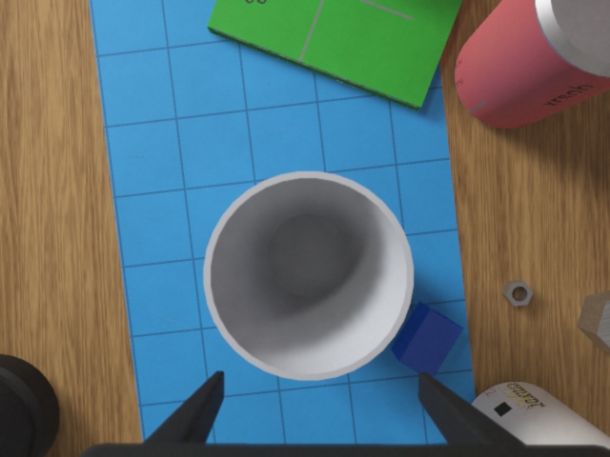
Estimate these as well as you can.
**Along the viewing direction, how far away is the nut near (523, 294) (cm)? Roughly is fine. Write numbers in words.**
Twenty-nine centimetres.

**Please report the distance between the lens and the block near (426, 340). Report lengths in cm. Roughly is fine. Write numbers in words.**
Twenty-six centimetres.

**How far would I have to move to get from the nut near (523, 294) to the can near (535, 60) in a straight line (cm)? Roughly is fine. Write numbers in words.**
Sixteen centimetres.

**How far is the spot at (27, 359) to the block near (426, 340) (cm)? Roughly is fine. Write numbers in words.**
Twenty-eight centimetres.

**Please tell me the depth of the spot at (284, 381) as seen from the camera. Report lengths in cm. Roughly is fine. Write numbers in words.**
Twenty-nine centimetres.

**Please report the distance between the lens and the cup near (308, 275). Report lengths in cm. Roughly is fine. Write numbers in words.**
Twenty-nine centimetres.

**If you measured straight from the spot at (593, 438) to the cup near (308, 275) with a ruler, what would you get (cm)? Roughly is fine. Write numbers in words.**
Eighteen centimetres.

